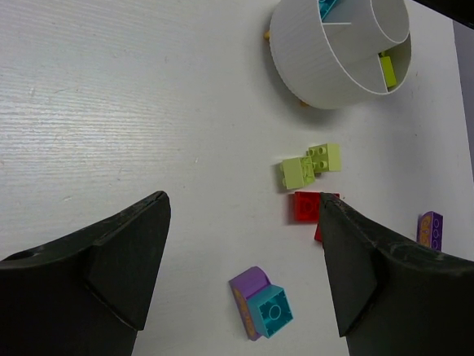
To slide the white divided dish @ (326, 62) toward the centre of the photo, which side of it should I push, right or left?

right

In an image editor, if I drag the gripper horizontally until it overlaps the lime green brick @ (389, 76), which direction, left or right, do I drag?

right

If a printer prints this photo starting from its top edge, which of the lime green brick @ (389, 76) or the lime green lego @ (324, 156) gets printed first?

the lime green brick

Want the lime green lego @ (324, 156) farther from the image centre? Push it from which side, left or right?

left

